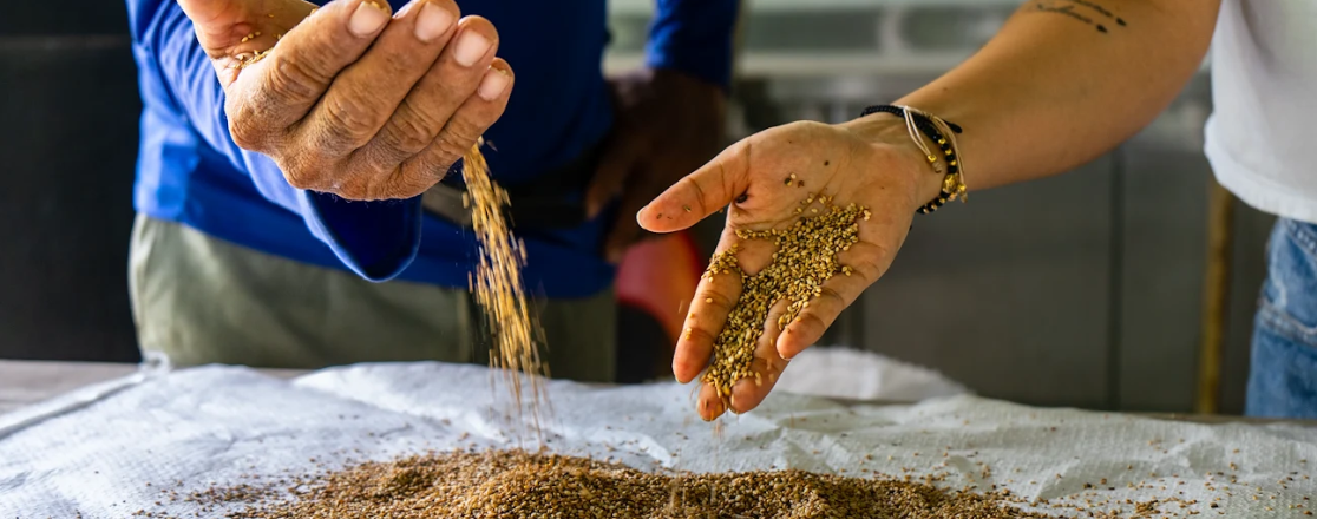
How far away from the viewer does the beaded bracelet at (x=943, y=143) sit? Roughly is fine.
~78 cm

Give me the range from the camera to the khaki pant. Roughly is fine.
~100 cm

